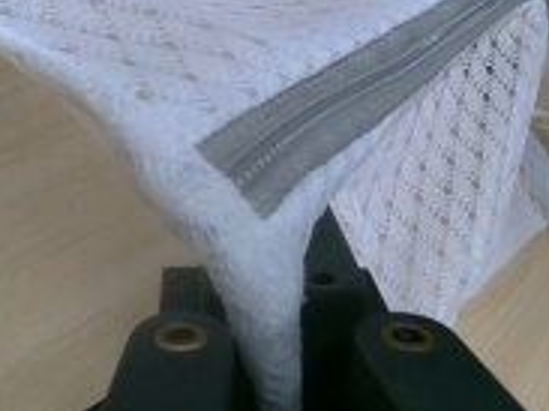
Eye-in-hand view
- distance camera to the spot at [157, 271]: 6.8 inches.
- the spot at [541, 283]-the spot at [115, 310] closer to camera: The spot at [115, 310].
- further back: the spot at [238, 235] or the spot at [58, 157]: The spot at [58, 157].
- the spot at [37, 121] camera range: 6.6 inches.
